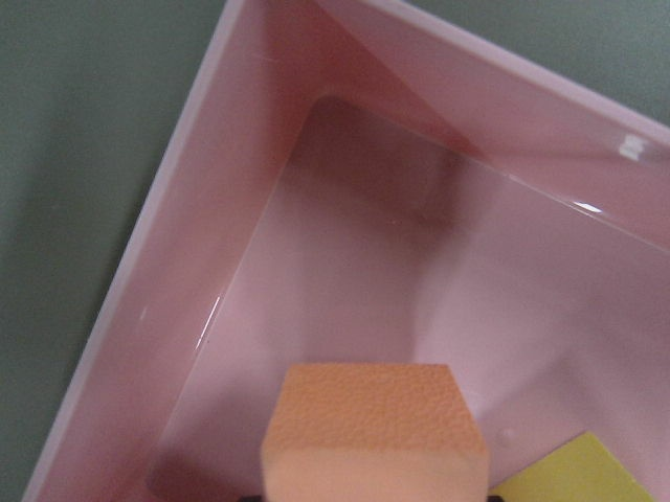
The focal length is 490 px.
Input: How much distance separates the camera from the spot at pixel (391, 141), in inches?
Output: approx. 8.9 inches
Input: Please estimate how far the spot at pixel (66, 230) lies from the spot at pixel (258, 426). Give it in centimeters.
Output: approx. 13.8 centimeters
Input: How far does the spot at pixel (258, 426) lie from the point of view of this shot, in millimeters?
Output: approx. 246 millimeters
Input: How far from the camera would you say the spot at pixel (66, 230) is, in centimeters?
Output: approx. 24.5 centimeters
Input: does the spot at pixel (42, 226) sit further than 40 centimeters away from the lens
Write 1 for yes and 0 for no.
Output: 0
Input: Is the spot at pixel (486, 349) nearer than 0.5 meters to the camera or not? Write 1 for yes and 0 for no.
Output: 1
